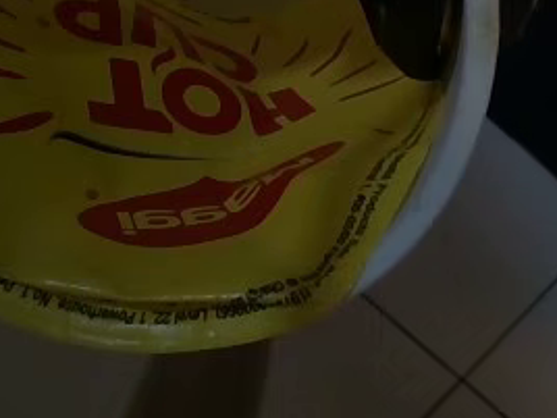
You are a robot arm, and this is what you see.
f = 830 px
> What depth does the camera see the spot at pixel <175, 181> at in cm? Leave out the unit.
11.1
> What depth does the camera see the spot at pixel <262, 150> at in cm? Leave out the unit.
11.5
> What depth does the camera see the spot at pixel <381, 198> at in cm? Leave out the unit.
9.2
> What depth does the camera see the spot at pixel <129, 100> at in cm? Leave out the unit.
12.1
